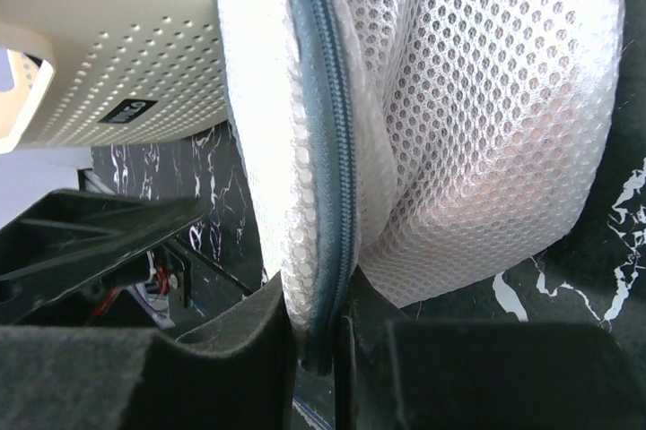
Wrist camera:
* **depth reading for the bag at (479, 134):** 5 inches
* **fingertip-to-pale pink tint at (534, 180) lateral offset:** right: 3 inches
* **L/R of the bag at (479, 134) w.r.t. gripper:** right
